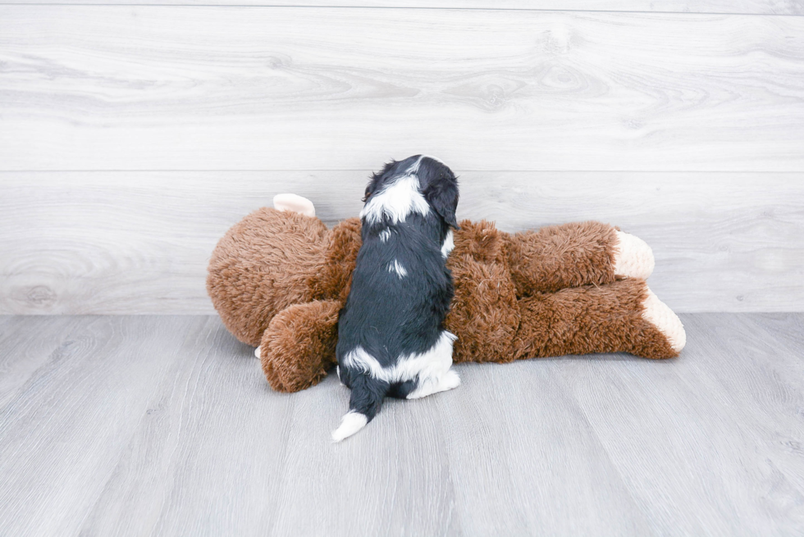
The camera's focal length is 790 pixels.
At its longest, the brown plush toy measures roughly 50 centimetres.
Straight-line distance, the black and white puppy at (399, 293) to the brown plush toy at (486, 309): 12 centimetres.
